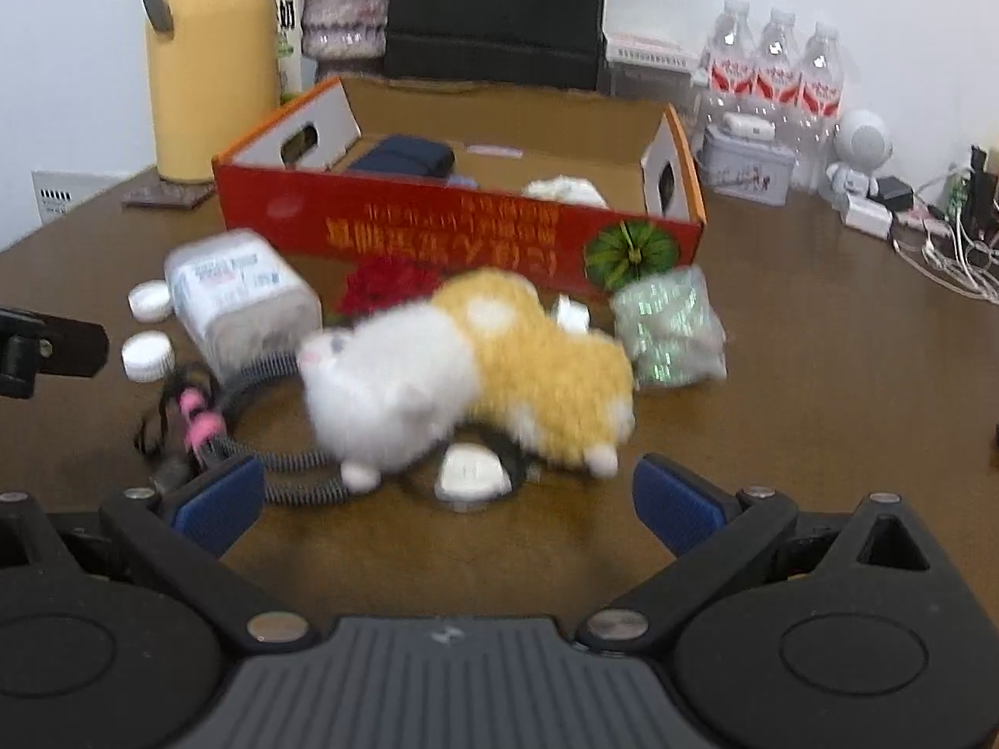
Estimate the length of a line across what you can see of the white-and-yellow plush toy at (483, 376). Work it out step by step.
Physical span ≈ 13.1 cm
Opposite edges: (304, 385), (632, 369)
Span in the image = √((632 − 304)² + (385 − 369)²) = 328 px
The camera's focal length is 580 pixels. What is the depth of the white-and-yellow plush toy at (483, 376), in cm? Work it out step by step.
Depth = focal length × physical span / span in the image = 580 × 13.1 / 328 = 23.2 cm
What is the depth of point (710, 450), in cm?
25.7
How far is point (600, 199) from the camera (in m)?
0.460
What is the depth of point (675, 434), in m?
0.267
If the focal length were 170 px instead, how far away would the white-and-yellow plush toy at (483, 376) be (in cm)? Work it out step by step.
Depth = focal length × physical span / span in the image = 170 × 13.1 / 328 = 6.8 cm
